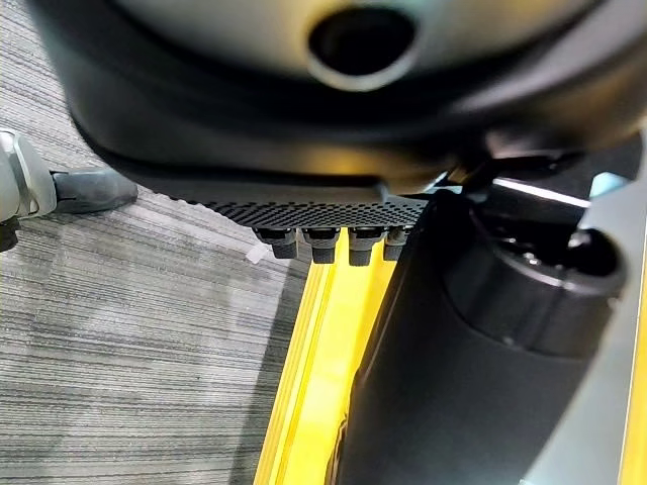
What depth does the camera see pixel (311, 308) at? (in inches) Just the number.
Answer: 18.5
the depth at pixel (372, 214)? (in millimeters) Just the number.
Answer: 96
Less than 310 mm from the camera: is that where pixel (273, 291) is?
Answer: Nope.
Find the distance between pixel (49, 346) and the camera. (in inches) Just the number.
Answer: 17.5
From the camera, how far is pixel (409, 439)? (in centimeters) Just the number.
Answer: 7.8
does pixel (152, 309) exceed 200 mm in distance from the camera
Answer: Yep.
